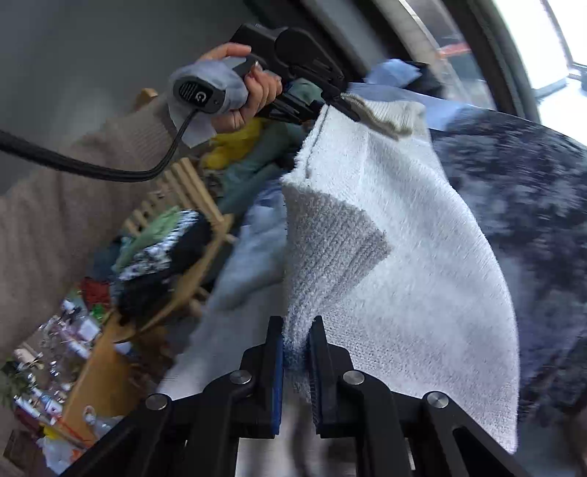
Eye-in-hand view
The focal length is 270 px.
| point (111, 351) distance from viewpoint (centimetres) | 81 |
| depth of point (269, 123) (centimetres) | 117 |
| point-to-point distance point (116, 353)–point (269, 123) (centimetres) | 118 |
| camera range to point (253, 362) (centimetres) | 7 |
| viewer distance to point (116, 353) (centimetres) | 82 |
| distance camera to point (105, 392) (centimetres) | 73 |
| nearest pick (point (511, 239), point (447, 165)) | point (511, 239) |
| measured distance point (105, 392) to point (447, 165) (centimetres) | 118 |
